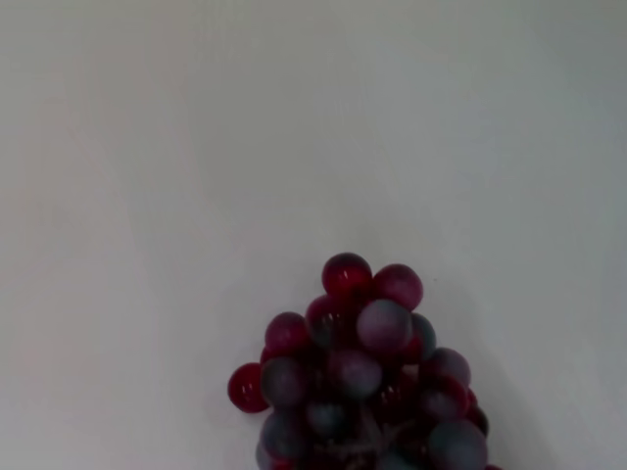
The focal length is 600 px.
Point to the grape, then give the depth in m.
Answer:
(362,377), 0.216 m

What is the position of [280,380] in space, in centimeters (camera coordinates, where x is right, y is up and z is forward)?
(-1.0, -5.5, 22.9)

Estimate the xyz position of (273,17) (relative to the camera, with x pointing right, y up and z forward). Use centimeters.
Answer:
(-1.9, 12.4, 33.8)

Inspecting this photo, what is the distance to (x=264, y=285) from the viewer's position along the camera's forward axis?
0.946 ft

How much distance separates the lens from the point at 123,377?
0.278 metres

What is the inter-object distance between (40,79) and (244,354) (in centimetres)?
19.2

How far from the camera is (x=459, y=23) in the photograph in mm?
332

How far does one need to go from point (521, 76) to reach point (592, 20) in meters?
0.051

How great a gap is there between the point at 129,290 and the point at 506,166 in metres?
0.199

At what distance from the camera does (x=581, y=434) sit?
270mm

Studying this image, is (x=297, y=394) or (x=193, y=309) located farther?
(x=193, y=309)

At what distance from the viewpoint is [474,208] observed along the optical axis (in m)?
0.303

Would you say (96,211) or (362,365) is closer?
(362,365)

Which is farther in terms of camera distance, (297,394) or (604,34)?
(604,34)

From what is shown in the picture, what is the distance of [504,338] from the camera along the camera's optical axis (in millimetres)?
285

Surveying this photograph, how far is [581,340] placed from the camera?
0.927 ft

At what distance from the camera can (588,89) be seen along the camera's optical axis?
31.5 cm

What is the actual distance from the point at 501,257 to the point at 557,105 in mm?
88
